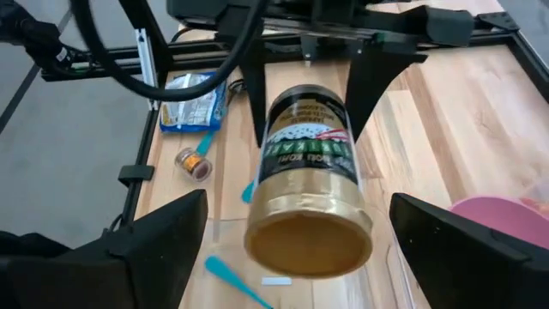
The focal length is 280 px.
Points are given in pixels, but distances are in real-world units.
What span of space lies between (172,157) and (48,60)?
1.222 ft

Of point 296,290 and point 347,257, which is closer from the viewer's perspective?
point 347,257

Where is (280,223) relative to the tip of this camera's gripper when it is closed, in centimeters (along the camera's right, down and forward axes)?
(-0.8, 1.2, 1.8)

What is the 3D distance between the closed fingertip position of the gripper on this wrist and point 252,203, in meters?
0.03

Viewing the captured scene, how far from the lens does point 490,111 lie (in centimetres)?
49.9

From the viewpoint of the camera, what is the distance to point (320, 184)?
0.12 meters

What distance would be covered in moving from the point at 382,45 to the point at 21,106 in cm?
241.6

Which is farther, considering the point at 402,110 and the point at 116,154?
the point at 116,154

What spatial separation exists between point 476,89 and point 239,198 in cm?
48.8

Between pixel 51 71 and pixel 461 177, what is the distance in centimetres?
82.8

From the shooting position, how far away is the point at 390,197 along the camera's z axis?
0.43 m

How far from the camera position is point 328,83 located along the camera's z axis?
564 mm

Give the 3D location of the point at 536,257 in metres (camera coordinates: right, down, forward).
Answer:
(0.056, 0.022, 0.060)

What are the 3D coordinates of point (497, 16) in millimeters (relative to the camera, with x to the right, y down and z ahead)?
(483, -301, 600)

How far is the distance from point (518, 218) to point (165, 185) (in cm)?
50.5

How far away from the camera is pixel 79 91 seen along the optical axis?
1860 millimetres

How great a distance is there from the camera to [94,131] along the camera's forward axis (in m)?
1.67

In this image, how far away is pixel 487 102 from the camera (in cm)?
50.9

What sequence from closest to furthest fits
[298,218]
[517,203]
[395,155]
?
[298,218]
[517,203]
[395,155]

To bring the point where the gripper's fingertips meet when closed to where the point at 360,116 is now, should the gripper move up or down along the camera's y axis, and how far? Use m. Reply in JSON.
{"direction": "up", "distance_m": 0.046}

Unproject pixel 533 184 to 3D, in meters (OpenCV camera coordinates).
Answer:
(0.396, 0.043, 0.424)

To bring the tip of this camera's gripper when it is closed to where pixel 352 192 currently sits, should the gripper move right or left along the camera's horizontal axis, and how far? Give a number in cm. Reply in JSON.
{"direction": "right", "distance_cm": 2.4}

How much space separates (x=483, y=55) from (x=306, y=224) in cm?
65.3

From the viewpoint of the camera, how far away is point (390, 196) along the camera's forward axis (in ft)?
1.42

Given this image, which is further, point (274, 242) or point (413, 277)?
point (413, 277)

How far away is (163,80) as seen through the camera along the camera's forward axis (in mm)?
604

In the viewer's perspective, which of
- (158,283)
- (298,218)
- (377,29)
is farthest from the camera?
(377,29)
